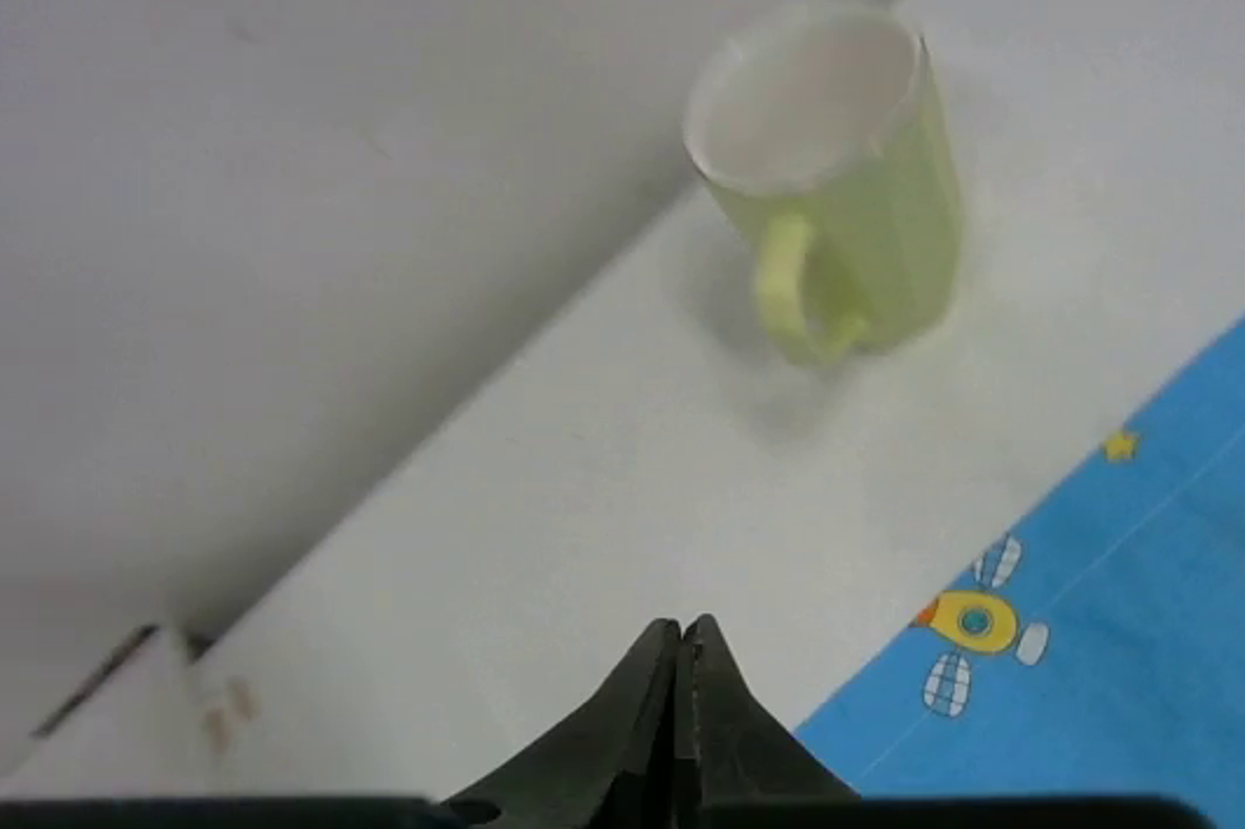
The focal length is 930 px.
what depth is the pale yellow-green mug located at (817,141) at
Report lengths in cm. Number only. 33.3
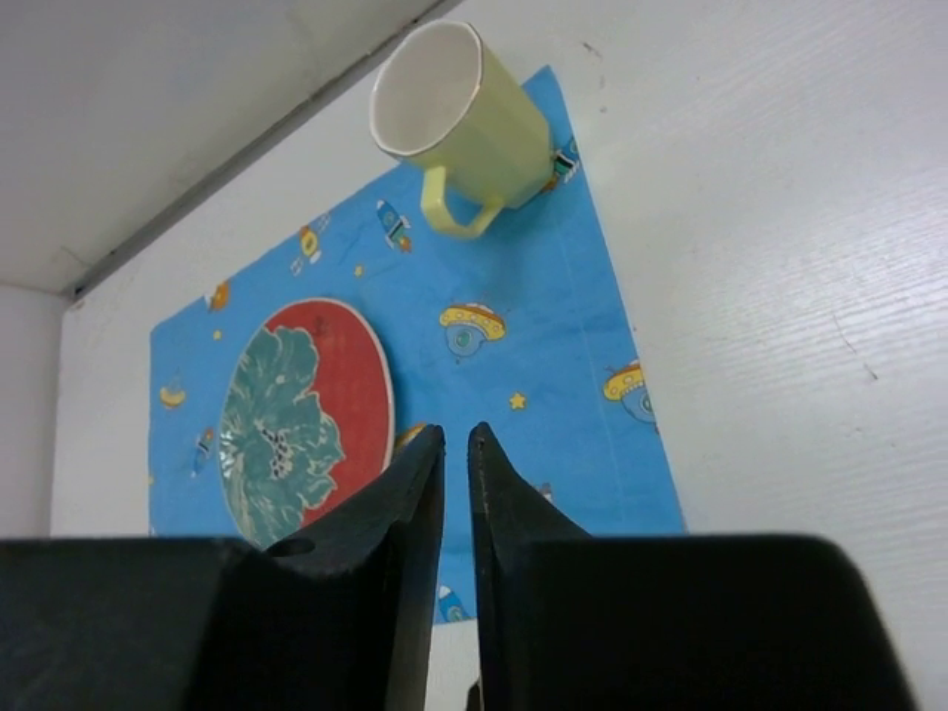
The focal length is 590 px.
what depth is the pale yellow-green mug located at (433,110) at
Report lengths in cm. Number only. 36.6
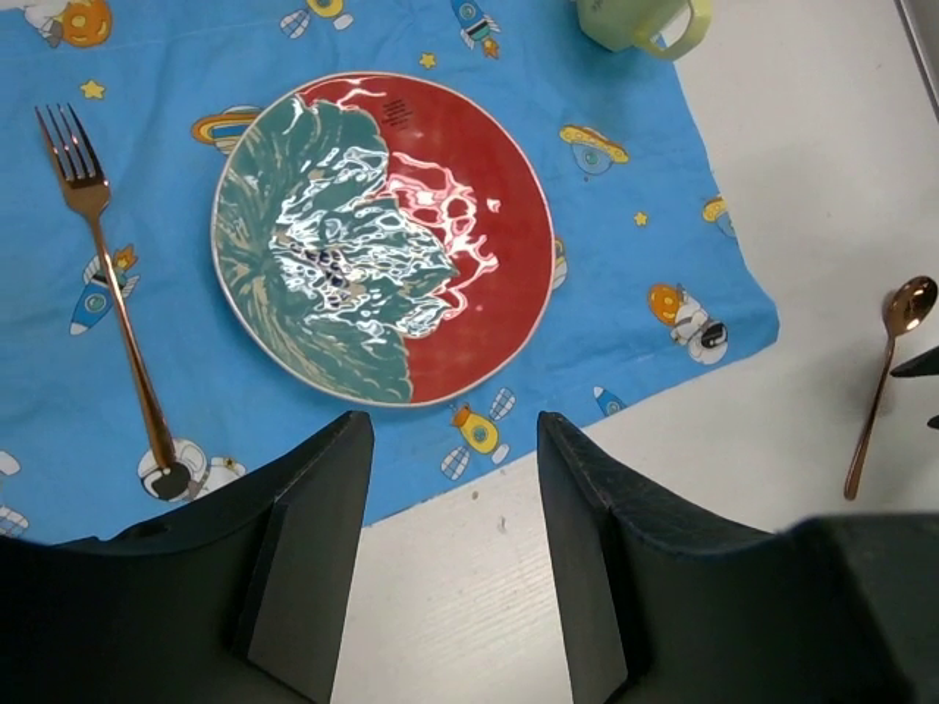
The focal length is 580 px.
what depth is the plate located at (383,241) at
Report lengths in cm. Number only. 37.1
